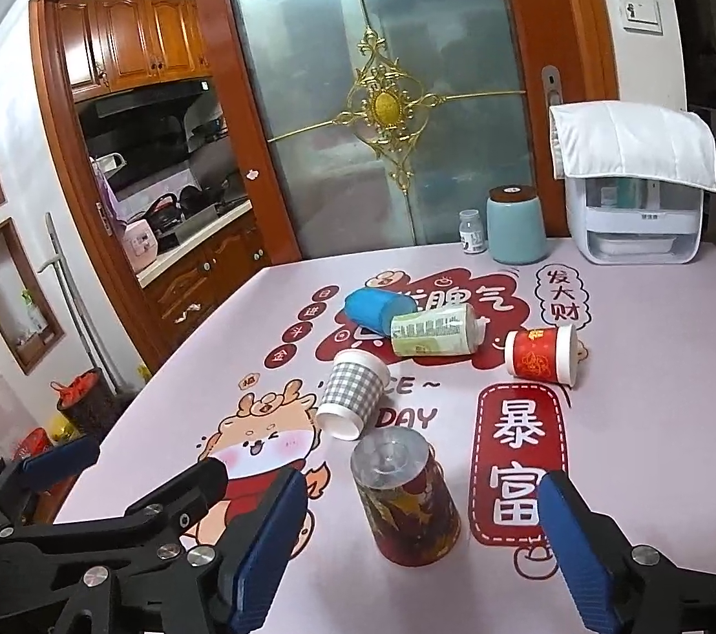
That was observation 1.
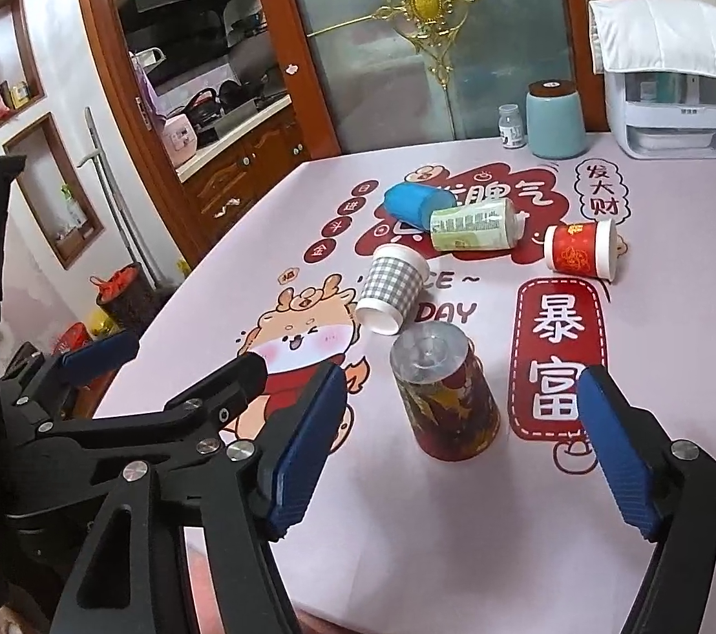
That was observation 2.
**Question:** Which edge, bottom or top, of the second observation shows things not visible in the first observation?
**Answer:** bottom

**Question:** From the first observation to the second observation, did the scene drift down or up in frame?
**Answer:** up

